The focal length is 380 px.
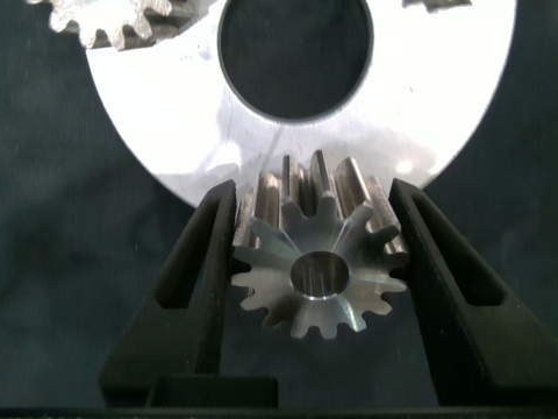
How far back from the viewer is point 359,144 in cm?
13.8

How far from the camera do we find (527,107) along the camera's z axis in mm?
139

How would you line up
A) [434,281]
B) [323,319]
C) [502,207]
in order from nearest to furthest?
[434,281]
[323,319]
[502,207]

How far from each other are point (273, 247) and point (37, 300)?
150 mm

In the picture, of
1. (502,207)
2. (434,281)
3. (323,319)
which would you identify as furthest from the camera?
(502,207)

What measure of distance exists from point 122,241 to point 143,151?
49 millimetres

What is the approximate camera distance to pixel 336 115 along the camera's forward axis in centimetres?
13.4

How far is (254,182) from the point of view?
0.478 feet

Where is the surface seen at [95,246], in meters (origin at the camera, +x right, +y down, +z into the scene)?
(-0.083, 0.017, 0.169)

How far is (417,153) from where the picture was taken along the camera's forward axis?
138 millimetres

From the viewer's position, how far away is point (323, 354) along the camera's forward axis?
0.194 metres

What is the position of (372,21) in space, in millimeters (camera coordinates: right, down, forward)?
(30, -60, 121)

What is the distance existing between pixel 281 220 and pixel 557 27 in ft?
0.389

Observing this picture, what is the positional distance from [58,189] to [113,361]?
116mm

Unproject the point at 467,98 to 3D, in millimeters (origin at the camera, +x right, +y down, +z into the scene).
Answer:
(64, -38, 129)

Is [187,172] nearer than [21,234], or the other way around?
[187,172]

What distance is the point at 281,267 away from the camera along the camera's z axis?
0.099 metres

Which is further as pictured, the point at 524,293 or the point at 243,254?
the point at 524,293

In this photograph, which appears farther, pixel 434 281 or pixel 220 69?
pixel 220 69

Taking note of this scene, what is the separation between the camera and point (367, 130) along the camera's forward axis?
13.5 cm

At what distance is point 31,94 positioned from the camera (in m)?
0.141

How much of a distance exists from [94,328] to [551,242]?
218 millimetres
